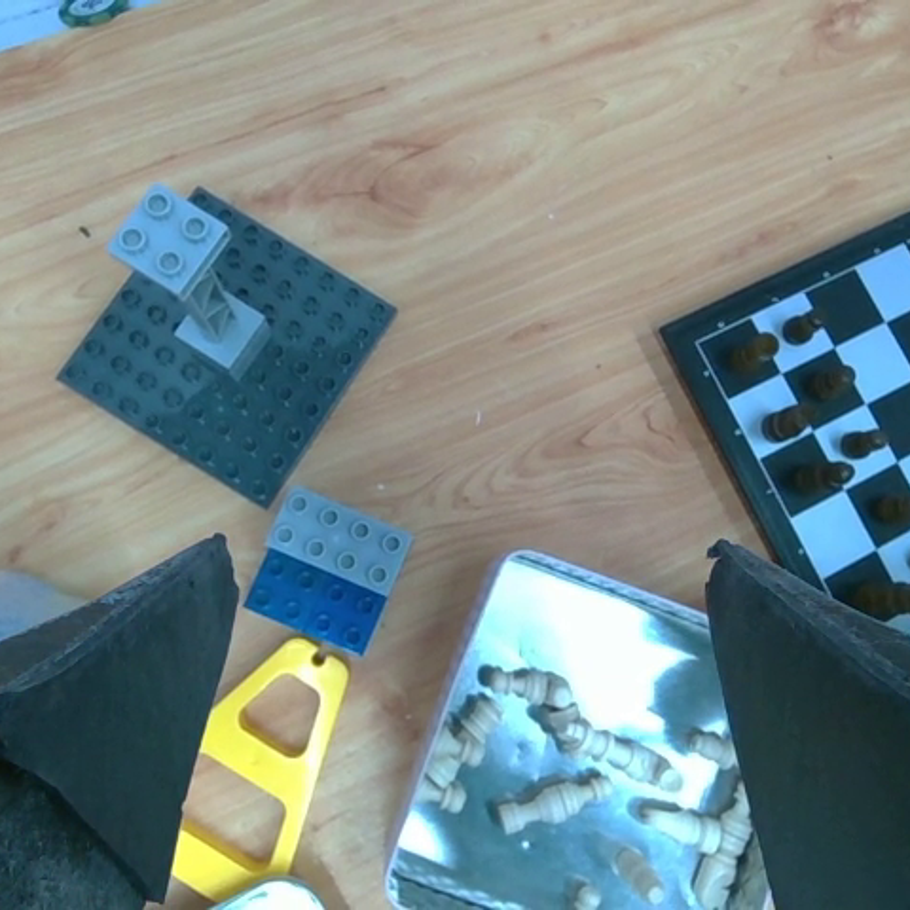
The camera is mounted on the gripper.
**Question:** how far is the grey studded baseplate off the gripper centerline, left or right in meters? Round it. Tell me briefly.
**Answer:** Just about 0.12 m left.

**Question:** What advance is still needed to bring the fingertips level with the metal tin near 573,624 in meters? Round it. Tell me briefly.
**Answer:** Roughly 0.12 m.

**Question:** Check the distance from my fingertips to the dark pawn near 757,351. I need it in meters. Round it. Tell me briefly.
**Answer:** Around 0.31 m to the dark pawn near 757,351.

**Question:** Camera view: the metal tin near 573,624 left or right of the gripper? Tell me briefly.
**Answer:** Right, I think.

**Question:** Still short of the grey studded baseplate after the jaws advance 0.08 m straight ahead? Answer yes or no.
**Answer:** yes

